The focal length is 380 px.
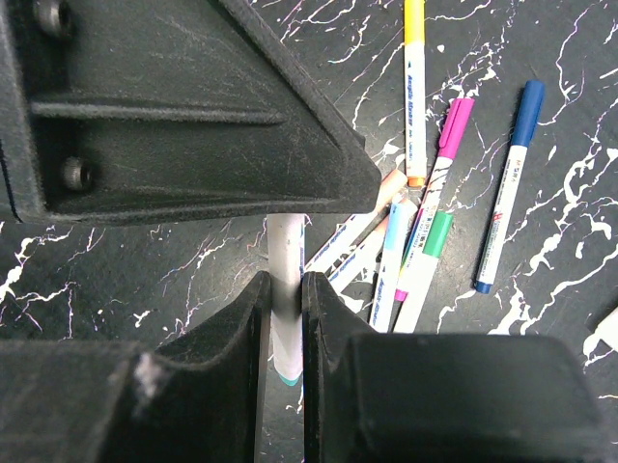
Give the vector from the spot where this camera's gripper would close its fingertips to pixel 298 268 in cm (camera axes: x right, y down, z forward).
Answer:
(0.4, -0.5, -1.5)

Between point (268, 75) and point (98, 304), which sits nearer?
point (268, 75)

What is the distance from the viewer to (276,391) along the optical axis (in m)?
0.276

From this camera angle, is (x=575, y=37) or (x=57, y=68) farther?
(x=575, y=37)

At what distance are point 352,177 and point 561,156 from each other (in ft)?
0.723

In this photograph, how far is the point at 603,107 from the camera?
0.248 metres

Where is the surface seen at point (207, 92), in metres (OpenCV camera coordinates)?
(-0.023, -0.032, 0.085)

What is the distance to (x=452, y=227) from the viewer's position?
260 millimetres

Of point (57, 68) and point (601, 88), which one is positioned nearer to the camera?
point (57, 68)

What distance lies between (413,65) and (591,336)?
0.727 ft

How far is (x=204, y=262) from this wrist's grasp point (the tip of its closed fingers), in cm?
13.9

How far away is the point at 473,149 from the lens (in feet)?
0.836

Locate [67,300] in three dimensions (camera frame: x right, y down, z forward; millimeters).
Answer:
(-180, 49, 279)

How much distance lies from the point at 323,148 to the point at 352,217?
0.161 m

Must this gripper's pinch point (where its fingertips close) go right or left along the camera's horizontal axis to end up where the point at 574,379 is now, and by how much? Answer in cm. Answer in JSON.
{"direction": "right", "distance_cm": 3.1}

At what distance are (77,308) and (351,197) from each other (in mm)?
261

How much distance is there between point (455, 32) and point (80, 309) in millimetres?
328

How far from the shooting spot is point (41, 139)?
0.237ft

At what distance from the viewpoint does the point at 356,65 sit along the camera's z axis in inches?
10.01

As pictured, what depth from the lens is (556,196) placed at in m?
0.254

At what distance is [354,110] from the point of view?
0.257 metres

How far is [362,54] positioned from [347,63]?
0.038 feet

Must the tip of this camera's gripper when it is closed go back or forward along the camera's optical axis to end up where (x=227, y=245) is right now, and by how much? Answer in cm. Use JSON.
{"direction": "forward", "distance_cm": 12.0}

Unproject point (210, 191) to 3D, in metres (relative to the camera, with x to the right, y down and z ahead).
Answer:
(-0.025, -0.011, 0.096)

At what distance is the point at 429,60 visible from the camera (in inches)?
9.90
